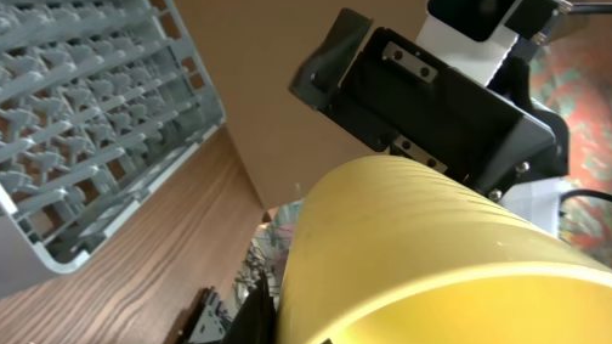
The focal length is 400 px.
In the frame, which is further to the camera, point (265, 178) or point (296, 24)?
point (265, 178)

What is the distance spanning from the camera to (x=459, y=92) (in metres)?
0.233

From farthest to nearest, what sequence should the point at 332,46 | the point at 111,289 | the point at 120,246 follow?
1. the point at 120,246
2. the point at 111,289
3. the point at 332,46

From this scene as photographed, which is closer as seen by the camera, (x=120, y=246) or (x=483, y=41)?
(x=483, y=41)

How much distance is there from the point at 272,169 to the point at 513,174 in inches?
31.50

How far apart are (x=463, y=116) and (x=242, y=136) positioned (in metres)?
0.765

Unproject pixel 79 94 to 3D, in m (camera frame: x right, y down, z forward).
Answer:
(-0.298, -0.102, 0.496)

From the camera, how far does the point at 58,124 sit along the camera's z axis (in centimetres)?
43.5

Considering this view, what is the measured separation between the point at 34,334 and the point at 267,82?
0.662m

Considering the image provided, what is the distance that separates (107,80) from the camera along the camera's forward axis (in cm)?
56.1

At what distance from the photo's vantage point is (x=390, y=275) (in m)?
0.063

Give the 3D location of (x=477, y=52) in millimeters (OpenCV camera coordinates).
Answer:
(99, -69, 233)

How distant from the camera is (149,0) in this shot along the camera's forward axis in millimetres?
664

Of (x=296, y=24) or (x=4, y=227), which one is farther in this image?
(x=296, y=24)

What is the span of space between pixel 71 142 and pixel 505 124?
1.532 ft

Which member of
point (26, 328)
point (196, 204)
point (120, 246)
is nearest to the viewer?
point (26, 328)

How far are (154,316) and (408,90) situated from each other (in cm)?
47.1

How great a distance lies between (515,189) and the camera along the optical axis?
345mm

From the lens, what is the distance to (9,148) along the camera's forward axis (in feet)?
1.203

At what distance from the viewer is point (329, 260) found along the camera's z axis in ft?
0.250

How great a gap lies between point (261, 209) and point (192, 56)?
0.455 metres

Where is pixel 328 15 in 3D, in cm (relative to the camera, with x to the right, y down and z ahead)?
(4.6, -32.8, 82.4)

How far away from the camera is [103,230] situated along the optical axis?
0.372 m
